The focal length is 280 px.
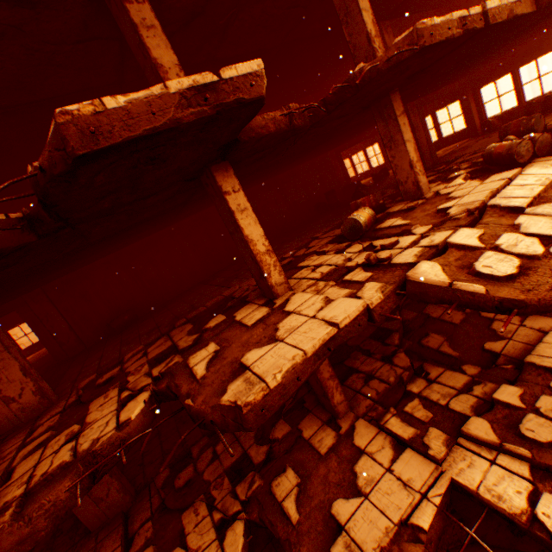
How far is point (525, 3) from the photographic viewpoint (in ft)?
18.0

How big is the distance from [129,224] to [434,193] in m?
7.48

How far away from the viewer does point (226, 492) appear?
18.6ft

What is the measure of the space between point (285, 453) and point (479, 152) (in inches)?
432

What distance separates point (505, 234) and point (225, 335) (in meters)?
4.58

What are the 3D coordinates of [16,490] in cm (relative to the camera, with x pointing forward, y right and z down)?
(342, -321, 266)

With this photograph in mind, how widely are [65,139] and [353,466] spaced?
6.11m

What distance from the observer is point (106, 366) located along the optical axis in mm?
6707

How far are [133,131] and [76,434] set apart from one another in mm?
4381

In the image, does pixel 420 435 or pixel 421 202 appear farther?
pixel 421 202

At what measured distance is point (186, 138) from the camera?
304 centimetres

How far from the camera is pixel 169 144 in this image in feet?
9.90

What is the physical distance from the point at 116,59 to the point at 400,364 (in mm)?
9251

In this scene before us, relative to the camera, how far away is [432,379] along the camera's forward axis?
6.07m

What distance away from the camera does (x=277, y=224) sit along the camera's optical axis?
14.0 metres

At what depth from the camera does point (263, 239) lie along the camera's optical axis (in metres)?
5.11

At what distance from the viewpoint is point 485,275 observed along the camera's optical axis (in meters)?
3.37

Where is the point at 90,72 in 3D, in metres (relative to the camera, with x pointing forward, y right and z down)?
(5.79, -3.90, -4.26)

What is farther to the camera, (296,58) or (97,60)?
(296,58)

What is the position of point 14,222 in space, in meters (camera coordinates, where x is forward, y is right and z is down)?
(3.42, -3.24, -0.67)

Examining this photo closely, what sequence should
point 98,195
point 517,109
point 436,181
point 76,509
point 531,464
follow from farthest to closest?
point 517,109 → point 436,181 → point 76,509 → point 531,464 → point 98,195

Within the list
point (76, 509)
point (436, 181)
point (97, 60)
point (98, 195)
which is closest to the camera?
point (98, 195)
